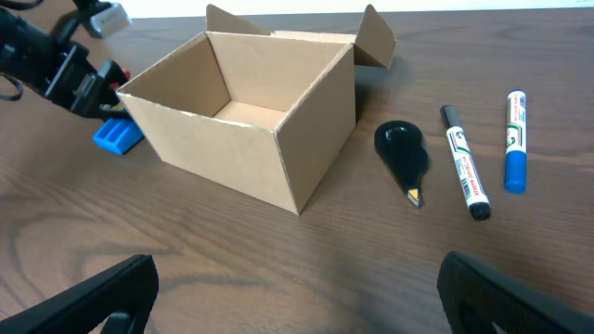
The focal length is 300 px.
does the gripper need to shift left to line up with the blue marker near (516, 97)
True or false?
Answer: false
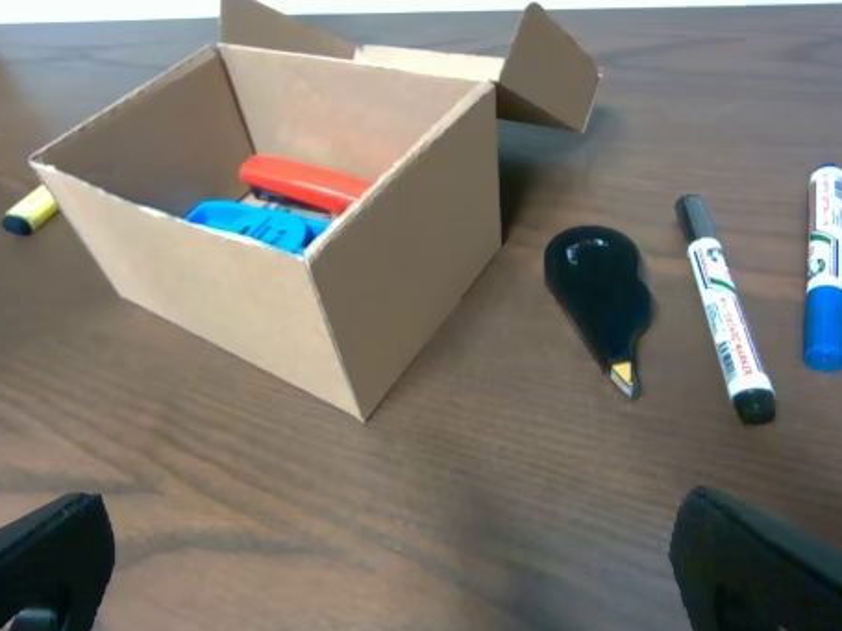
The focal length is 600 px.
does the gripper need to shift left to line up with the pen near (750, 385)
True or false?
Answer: false
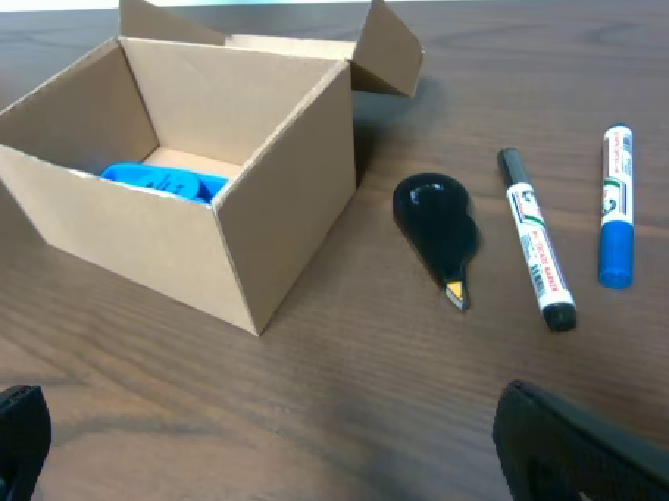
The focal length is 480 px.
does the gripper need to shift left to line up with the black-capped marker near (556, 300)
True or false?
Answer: false
